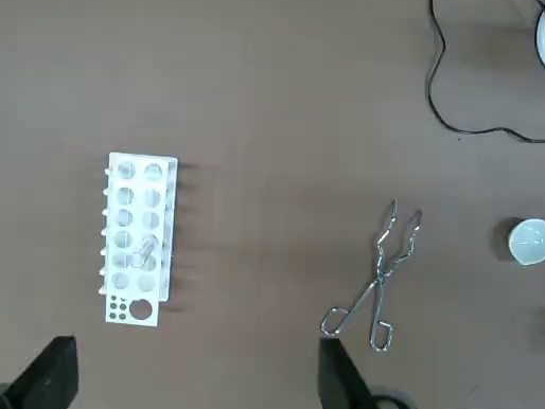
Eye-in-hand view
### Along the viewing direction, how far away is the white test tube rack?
approximately 52.8 centimetres

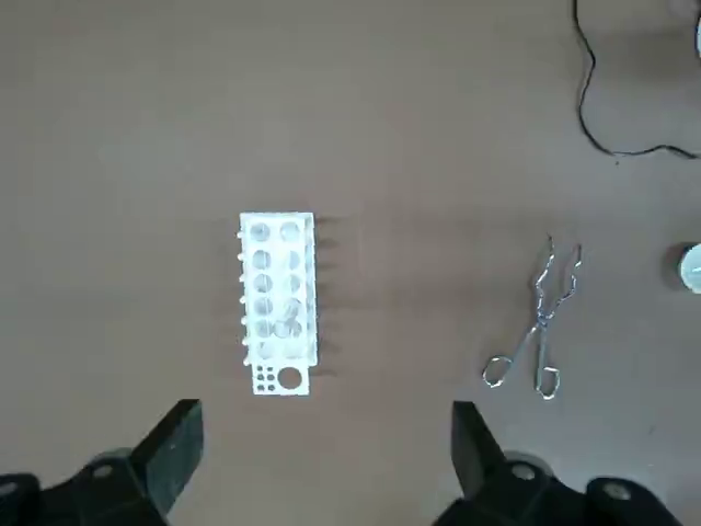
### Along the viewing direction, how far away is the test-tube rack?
approximately 50.9 centimetres

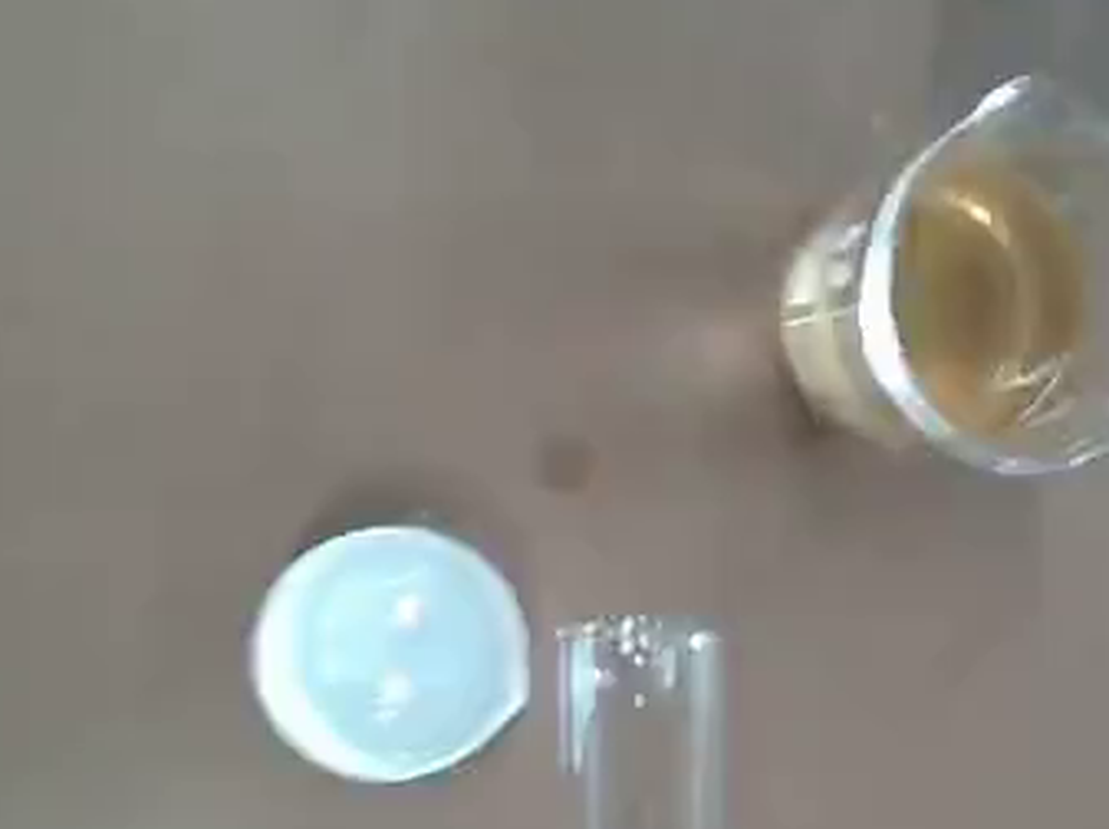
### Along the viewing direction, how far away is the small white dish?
approximately 33.3 centimetres

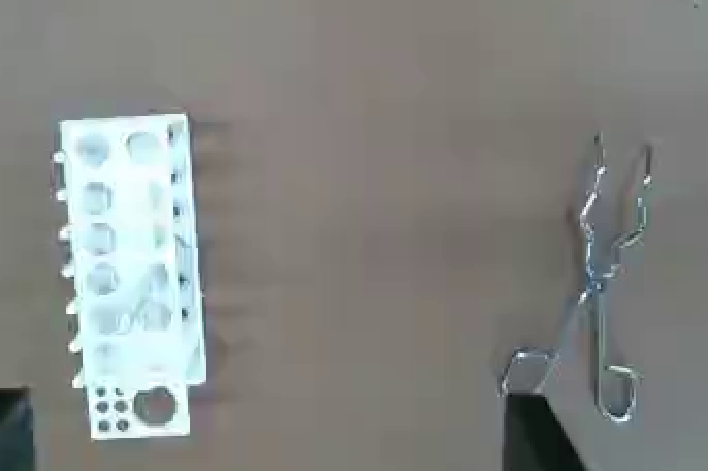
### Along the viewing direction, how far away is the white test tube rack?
approximately 54.9 centimetres

